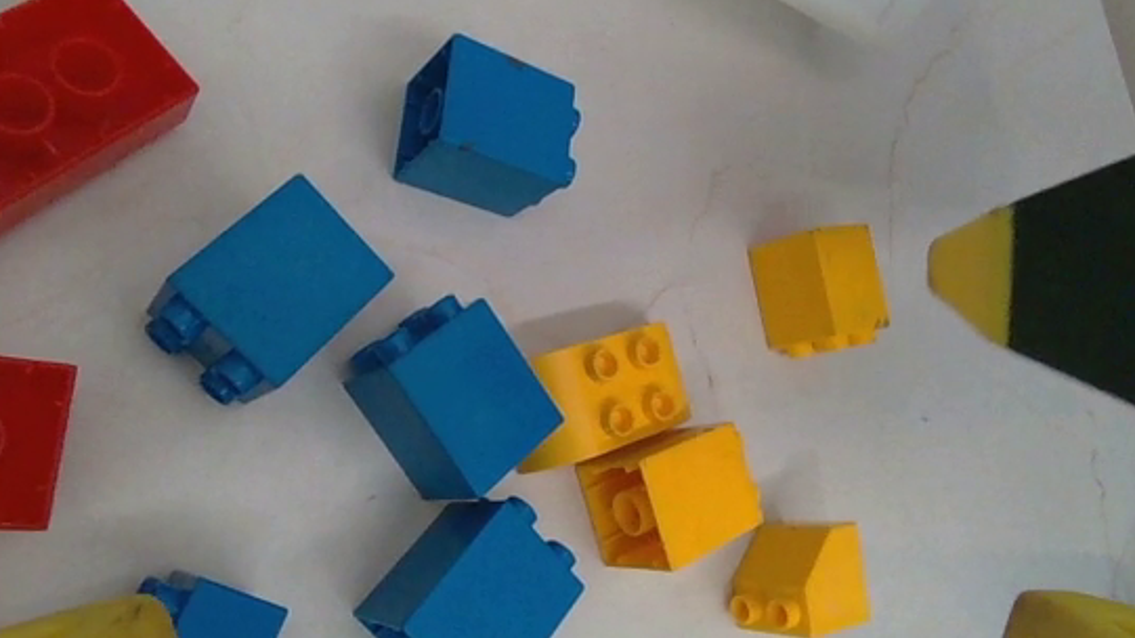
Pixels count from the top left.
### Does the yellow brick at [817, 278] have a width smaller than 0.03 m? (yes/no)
no

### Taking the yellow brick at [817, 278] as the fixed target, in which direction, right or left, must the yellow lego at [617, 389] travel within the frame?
right

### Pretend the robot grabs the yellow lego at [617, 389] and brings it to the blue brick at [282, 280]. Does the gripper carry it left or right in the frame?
left

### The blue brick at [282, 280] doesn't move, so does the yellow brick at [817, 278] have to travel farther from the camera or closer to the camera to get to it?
closer

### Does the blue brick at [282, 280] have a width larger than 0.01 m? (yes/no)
yes

